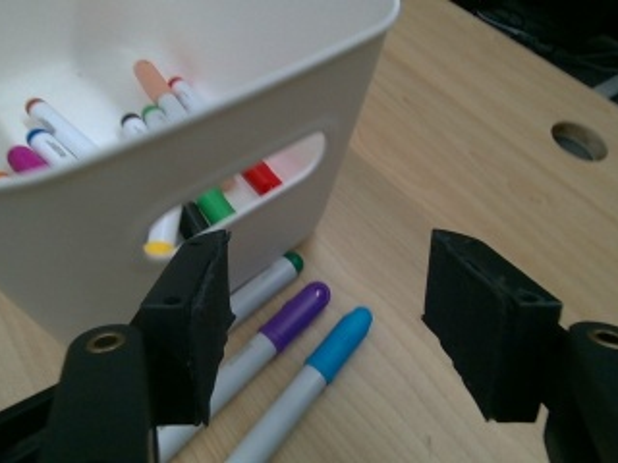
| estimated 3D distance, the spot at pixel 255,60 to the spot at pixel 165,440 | 213 mm. |
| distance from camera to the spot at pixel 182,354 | 68 mm. |
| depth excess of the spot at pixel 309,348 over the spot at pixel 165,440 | 50 mm. |
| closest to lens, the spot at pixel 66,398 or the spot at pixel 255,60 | The spot at pixel 66,398. |
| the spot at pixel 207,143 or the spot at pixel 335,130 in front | The spot at pixel 207,143. |
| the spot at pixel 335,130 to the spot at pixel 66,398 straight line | 144 mm. |
